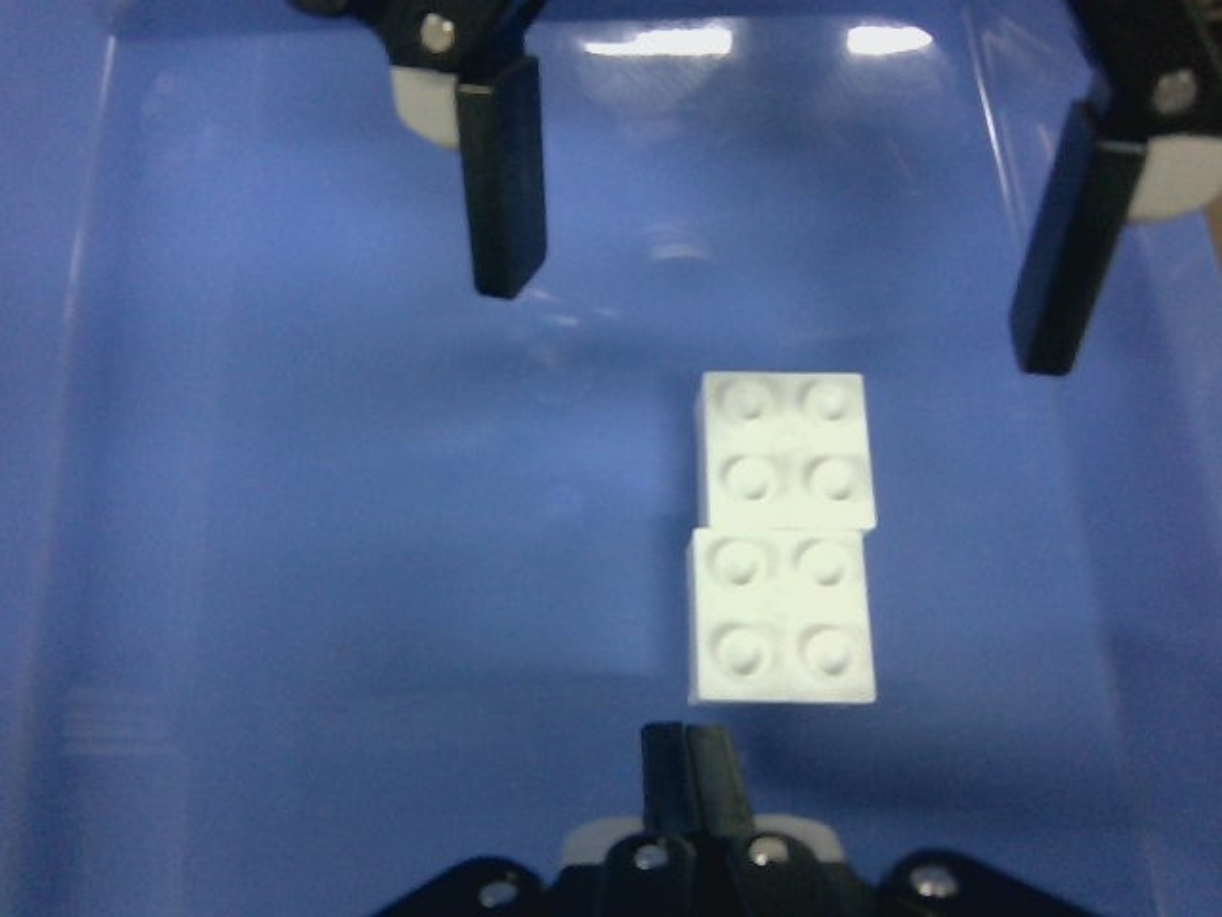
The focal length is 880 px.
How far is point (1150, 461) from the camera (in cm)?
17.8
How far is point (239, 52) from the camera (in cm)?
22.2
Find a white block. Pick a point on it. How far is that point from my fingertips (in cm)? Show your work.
Where the fingertips would meet: at (684, 779), depth ≈ 16.0 cm
White block: at (778, 597), depth ≈ 16.4 cm
Forward = object depth - fingertip depth = 16.4 - 16.0 = 0.4 cm
Right of the fingertips ≈ 1.8 cm
Down from the fingertips ≈ -3.3 cm
Distance = √(forward² + right² + down²) = √(0.4² + 1.8² + (-3.3)²) = 3.8 cm
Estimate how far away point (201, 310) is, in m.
0.202
